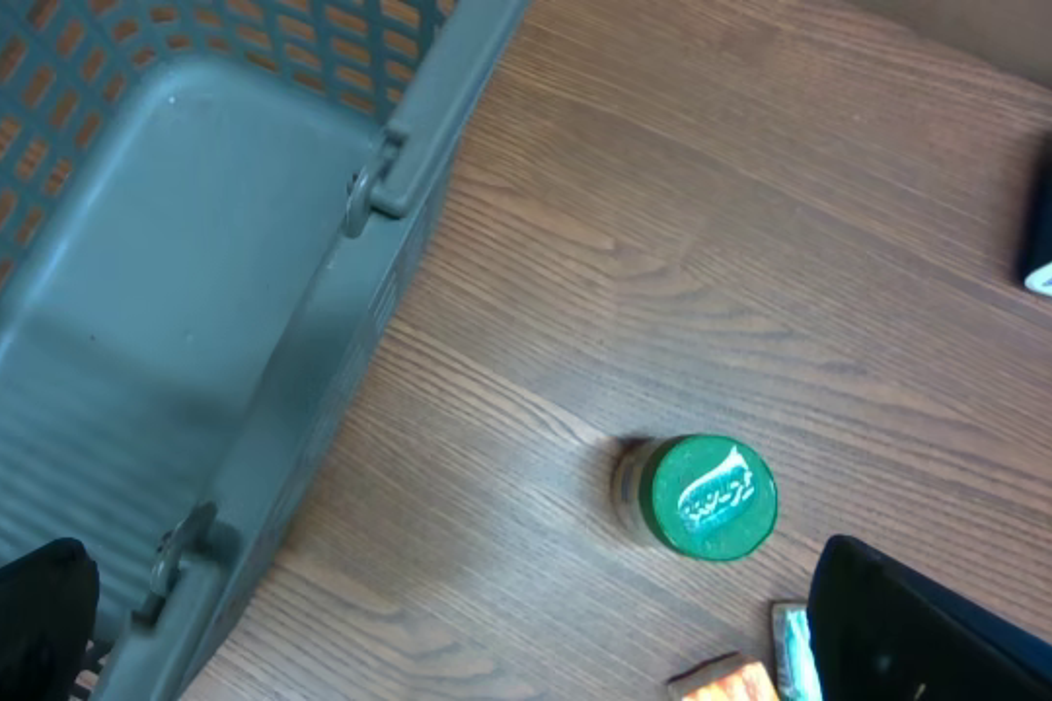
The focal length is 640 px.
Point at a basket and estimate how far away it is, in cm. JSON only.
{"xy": [129, 178], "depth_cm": 44.3}
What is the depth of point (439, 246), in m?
0.441
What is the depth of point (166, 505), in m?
0.402
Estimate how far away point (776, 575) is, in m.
0.397
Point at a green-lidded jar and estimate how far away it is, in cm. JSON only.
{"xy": [692, 479], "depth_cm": 32.6}
